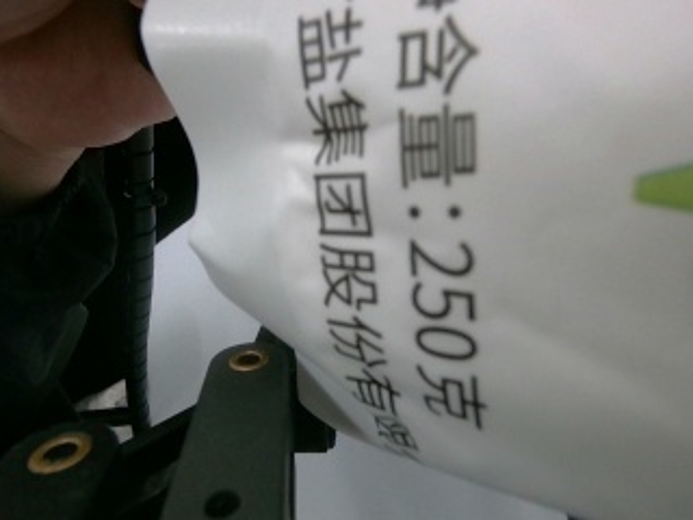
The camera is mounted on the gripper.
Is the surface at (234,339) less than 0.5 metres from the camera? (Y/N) Y.
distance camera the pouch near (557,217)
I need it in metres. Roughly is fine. 0.05 metres.
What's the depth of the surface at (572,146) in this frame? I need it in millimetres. 43 millimetres.
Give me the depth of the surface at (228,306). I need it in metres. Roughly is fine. 0.31 metres.
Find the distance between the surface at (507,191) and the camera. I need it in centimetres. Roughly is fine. 5 centimetres.
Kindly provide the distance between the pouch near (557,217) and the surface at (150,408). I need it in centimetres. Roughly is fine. 29 centimetres.
